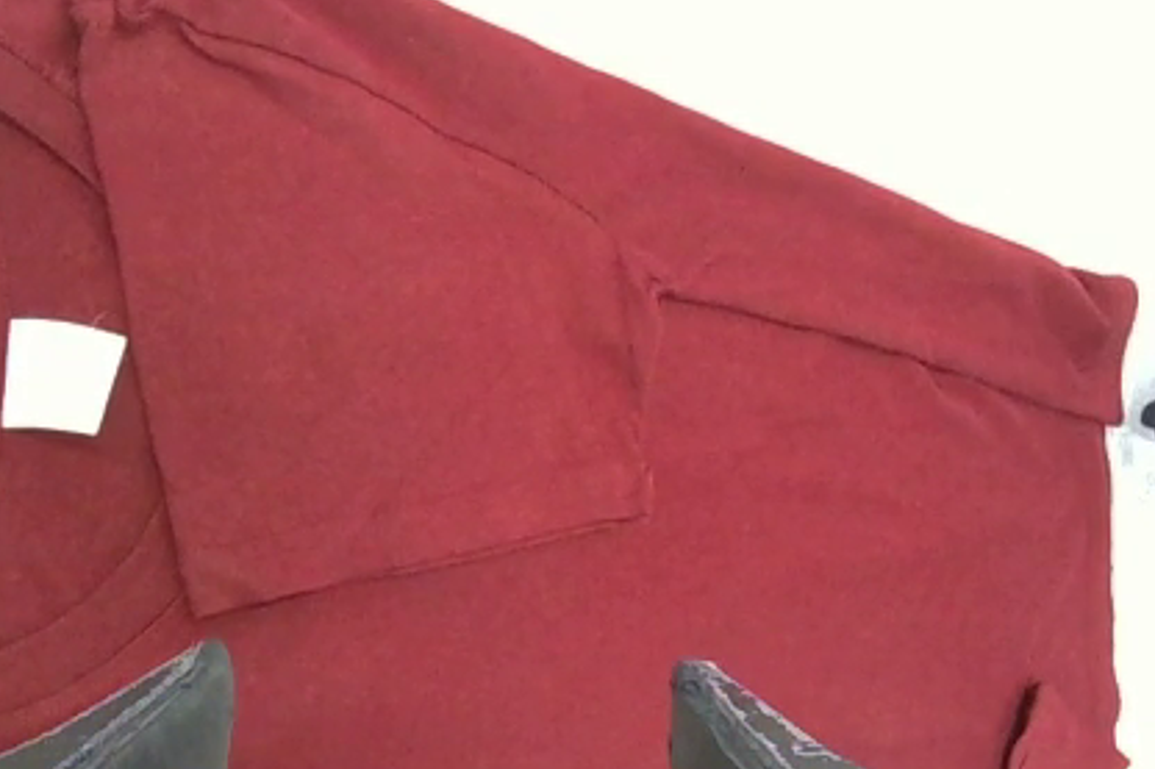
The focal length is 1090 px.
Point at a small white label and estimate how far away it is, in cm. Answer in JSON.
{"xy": [59, 378], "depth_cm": 30.3}
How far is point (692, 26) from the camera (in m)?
0.47
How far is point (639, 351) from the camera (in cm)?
41.8
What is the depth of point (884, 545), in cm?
50.8
